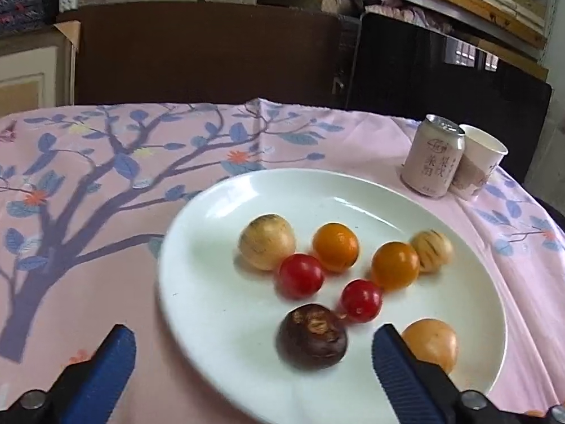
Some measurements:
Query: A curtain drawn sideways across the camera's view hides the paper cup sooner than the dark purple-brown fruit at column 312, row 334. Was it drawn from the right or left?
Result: right
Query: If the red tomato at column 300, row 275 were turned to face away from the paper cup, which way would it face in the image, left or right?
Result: left
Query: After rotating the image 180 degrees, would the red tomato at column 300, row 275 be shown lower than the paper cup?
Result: no
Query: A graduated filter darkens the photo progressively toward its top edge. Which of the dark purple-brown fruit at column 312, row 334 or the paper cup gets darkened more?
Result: the paper cup
